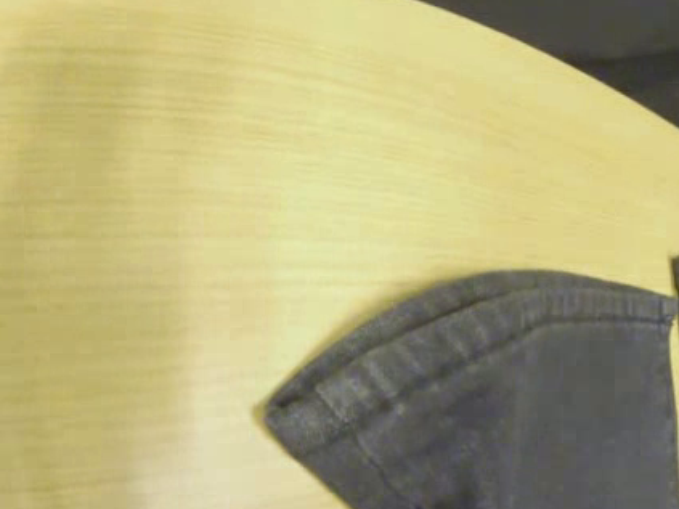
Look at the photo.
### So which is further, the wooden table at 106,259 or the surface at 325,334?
The surface at 325,334

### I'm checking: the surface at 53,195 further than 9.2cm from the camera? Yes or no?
Yes

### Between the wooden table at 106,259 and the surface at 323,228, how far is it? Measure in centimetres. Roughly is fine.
7cm

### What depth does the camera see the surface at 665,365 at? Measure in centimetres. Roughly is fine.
23cm

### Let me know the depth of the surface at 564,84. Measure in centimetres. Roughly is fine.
28cm

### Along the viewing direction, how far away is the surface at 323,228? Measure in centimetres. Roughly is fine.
17cm

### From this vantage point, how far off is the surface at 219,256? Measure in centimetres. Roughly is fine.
15cm

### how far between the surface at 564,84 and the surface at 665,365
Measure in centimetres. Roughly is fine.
20cm

